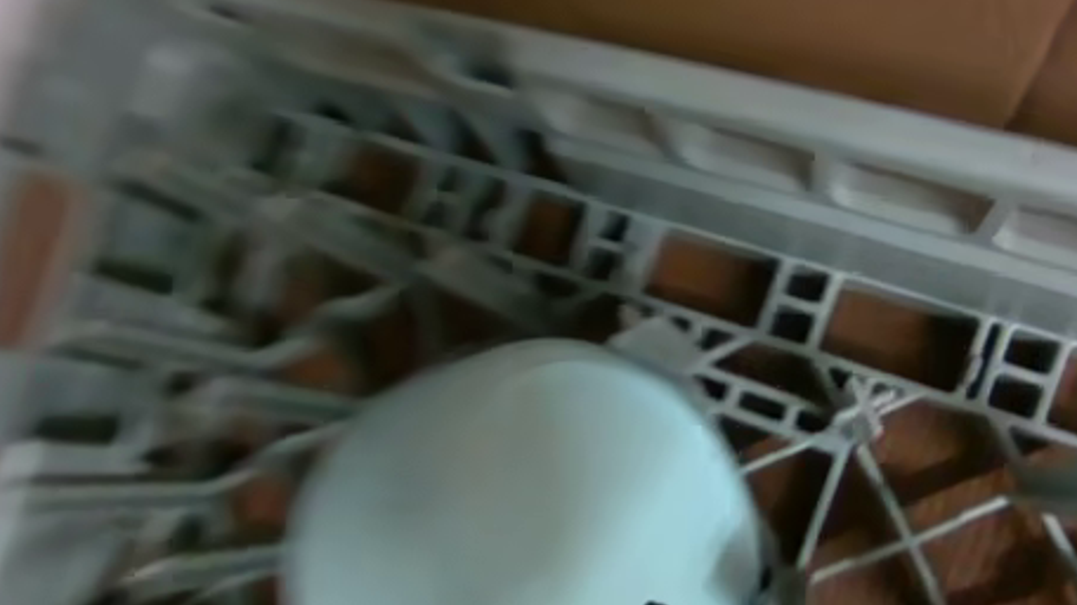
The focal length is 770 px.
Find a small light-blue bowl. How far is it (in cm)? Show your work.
Pixel: (520, 504)
Endpoints: (285, 551), (761, 576)
Size in the image = √((761 − 285)² + (576 − 551)²) = 477 px
Real size ≈ 12.3 cm
Distance = focal length × real size ÷ size in the image = 770 × 12.3 ÷ 477 = 19.9 cm
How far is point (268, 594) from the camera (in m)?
0.299
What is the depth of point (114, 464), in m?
0.310
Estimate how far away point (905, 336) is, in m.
0.238
